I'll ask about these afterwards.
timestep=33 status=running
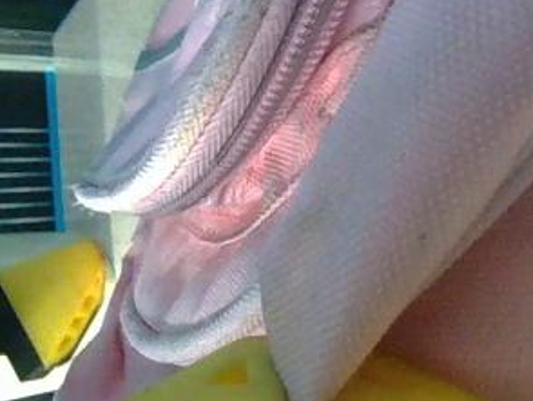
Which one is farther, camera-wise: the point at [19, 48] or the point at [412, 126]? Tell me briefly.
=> The point at [19, 48] is more distant.
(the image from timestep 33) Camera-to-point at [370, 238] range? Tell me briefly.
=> Roughly 78 millimeters from the viewpoint.
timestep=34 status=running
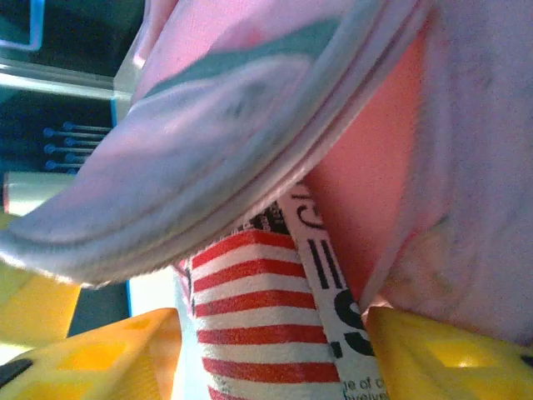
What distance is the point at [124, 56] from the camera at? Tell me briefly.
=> Maybe 699 millimeters.
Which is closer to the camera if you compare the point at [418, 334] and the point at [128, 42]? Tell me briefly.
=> Pretty sure it's the point at [418, 334].
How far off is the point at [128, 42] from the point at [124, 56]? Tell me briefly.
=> About 54 millimeters.
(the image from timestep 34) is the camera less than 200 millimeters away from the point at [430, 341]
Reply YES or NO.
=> YES
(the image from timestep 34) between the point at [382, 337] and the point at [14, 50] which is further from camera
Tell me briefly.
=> The point at [14, 50] is the farther one.
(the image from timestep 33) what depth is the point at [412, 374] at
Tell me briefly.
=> The camera is 81 millimeters from the point at [412, 374].
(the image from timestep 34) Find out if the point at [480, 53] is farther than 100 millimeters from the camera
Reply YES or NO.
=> NO
